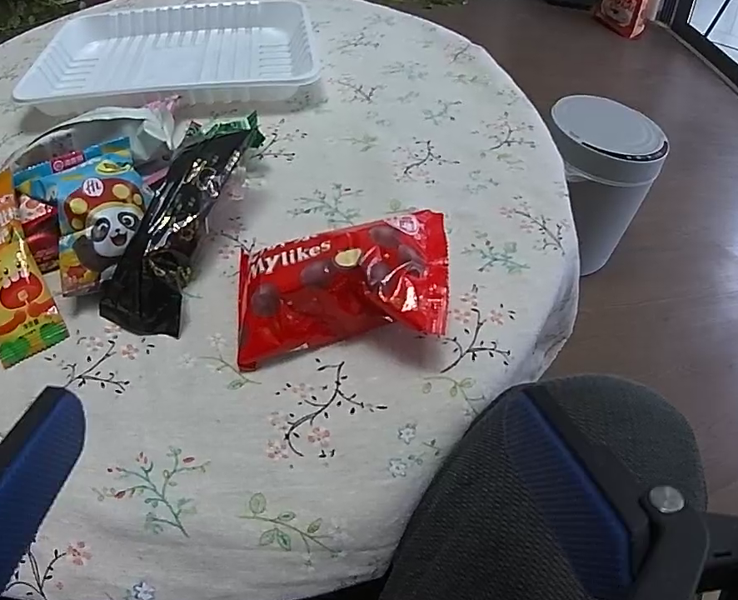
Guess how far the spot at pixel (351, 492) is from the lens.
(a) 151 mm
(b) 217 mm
(b)
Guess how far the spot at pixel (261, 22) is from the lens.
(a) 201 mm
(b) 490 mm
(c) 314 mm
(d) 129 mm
(b)
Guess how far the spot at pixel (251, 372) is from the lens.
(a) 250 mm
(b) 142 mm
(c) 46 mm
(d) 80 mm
(a)
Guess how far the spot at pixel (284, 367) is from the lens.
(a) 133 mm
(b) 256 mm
(b)
